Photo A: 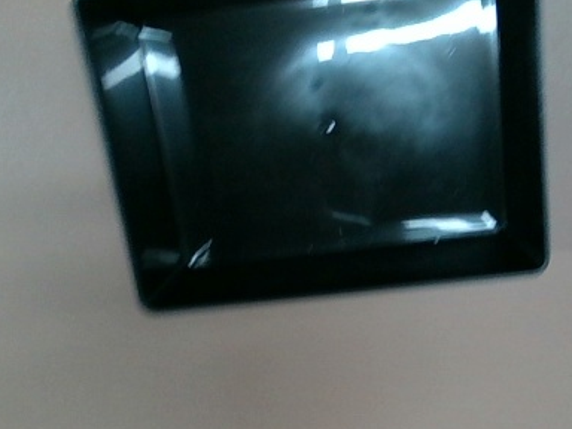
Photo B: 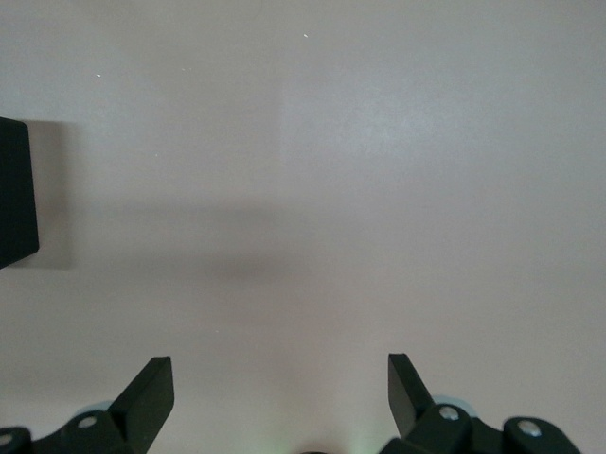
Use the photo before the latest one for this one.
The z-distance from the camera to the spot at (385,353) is 56 cm.
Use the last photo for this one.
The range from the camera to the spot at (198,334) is 66 cm.
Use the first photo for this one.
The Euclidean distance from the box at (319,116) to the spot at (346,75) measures 4 cm.
